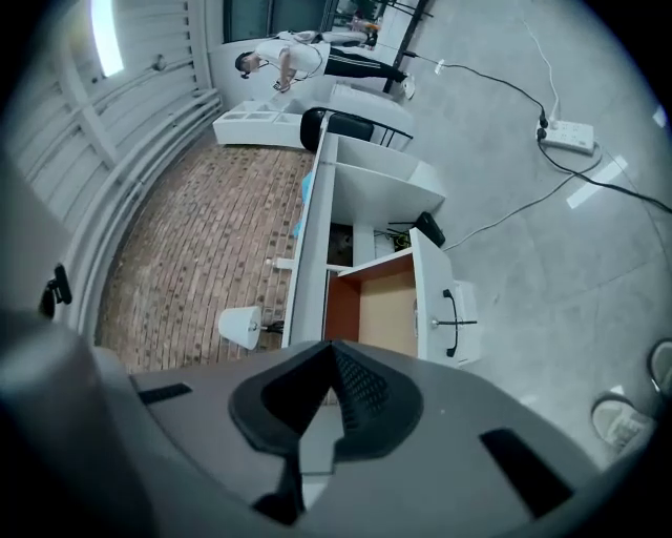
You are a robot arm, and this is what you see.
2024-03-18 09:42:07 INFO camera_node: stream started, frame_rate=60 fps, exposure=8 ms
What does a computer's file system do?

A file system organizes how data is stored, named and found on a storage device.

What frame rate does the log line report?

The log line reports a frame rate of 60 fps.

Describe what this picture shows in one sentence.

A wide fisheye view from above a gripper shows a white cabinet with an open drawer in a room with grey and brick-patterned surfaces, with a person in a white top and dark trousers in the background.

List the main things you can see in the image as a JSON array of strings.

["gripper", "white cabinet", "open drawer", "black handle", "white lampshade-like object", "power strip", "cables", "person", "black chair", "shoes", "brick-patterned surface", "grey floor"]

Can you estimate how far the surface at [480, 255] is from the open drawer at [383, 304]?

around 517 millimetres

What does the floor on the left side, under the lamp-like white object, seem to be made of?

Brick, or a brick-patterned covering

